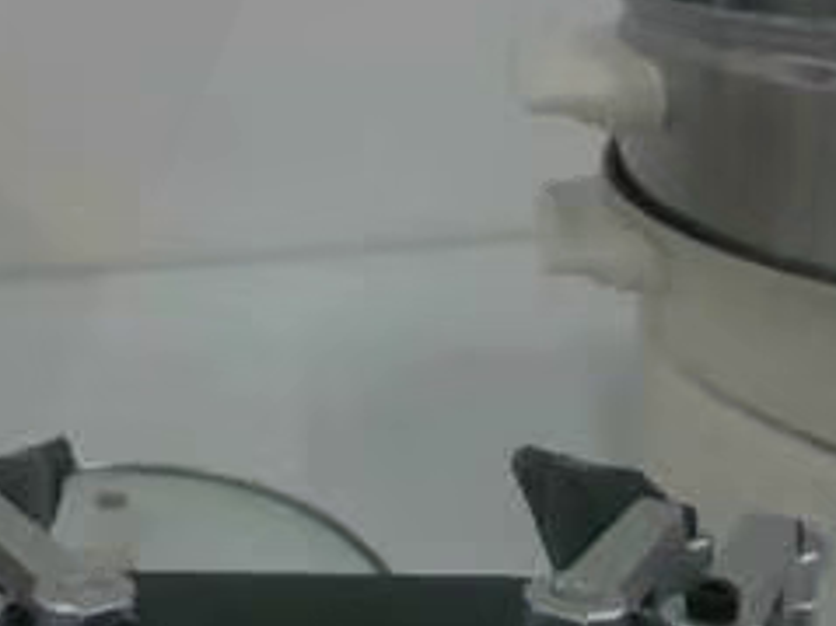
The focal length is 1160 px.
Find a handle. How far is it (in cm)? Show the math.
Location: (582, 78)
Edge pixels: (512, 78), (659, 78)
Apparent span = 659 - 512 = 147 px
Physical span ≈ 4.9 cm
Distance from the camera = focal length × physical span / apparent span = 1160 × 4.9 / 147 = 38.7 cm
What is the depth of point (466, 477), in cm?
51.5
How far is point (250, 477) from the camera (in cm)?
53.3
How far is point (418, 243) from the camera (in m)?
0.760
